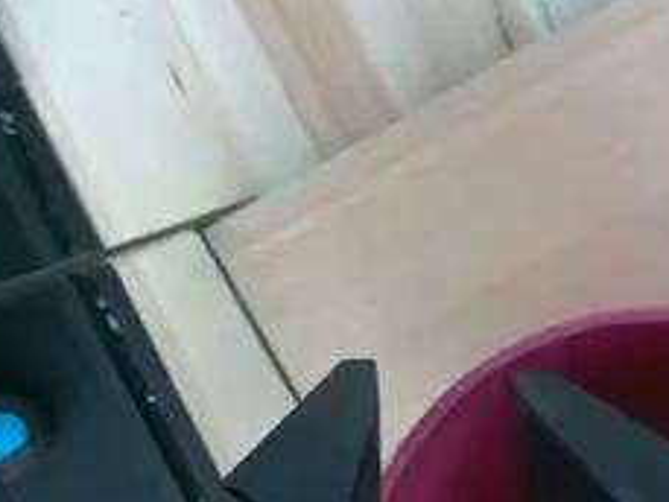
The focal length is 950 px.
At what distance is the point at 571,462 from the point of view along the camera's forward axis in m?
0.084

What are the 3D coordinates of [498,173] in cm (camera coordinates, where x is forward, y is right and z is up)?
(22.6, 3.9, 1.9)

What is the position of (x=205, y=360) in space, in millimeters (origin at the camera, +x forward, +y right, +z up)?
(290, -38, -33)

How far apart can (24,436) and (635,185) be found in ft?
0.638

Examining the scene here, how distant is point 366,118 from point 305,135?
19 mm

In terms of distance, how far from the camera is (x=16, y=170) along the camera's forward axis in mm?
290

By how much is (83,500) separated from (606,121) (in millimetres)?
195

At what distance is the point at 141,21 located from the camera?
27.9 centimetres

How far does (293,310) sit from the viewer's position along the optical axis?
0.777ft

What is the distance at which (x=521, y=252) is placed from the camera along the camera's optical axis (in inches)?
8.97

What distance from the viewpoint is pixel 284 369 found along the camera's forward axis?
0.785 feet

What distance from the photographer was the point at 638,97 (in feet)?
0.719

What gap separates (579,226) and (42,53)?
0.165 m

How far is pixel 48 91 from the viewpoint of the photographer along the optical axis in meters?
0.285

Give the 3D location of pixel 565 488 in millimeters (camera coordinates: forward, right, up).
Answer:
(86, 21, -21)

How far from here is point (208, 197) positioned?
28.3 centimetres

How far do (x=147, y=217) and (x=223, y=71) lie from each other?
49mm

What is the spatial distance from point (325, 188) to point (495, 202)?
0.134 ft
